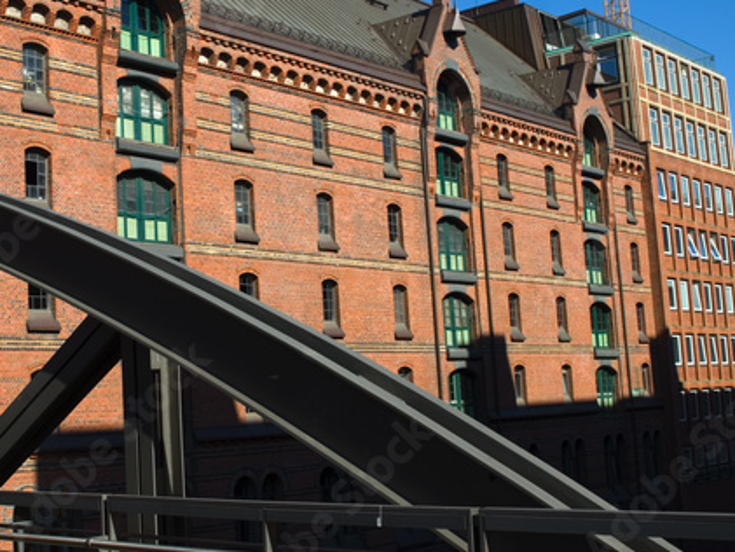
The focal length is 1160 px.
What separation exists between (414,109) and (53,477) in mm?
14679

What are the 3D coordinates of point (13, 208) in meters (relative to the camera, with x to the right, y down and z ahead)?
(-1.85, -0.35, 5.89)

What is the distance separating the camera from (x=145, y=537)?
507cm

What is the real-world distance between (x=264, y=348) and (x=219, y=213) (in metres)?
19.5

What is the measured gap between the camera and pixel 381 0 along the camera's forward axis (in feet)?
116

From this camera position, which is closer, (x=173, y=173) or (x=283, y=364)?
(x=283, y=364)

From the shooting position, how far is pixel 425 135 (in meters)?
30.7

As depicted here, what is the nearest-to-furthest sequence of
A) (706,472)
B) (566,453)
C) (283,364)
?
1. (283,364)
2. (566,453)
3. (706,472)

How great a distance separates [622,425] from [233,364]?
33.5 meters

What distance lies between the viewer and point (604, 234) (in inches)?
1517

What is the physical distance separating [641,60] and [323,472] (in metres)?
23.8

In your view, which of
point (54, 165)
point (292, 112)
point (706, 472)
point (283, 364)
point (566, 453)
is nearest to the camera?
point (283, 364)

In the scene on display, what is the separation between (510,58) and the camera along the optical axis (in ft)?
131

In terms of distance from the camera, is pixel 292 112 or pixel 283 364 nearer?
pixel 283 364

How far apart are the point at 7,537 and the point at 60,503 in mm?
688

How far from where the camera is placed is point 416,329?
29.3m

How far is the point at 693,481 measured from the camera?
3986cm

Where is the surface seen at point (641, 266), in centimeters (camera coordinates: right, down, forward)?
(900, -37, 4060)

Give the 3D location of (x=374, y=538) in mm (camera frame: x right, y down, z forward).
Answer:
(100, 5790, 26293)

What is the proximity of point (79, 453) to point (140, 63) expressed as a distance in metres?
7.78

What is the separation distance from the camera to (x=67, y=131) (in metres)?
21.1

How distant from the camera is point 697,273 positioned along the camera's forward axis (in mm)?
43660

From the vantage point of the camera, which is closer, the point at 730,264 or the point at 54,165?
the point at 54,165
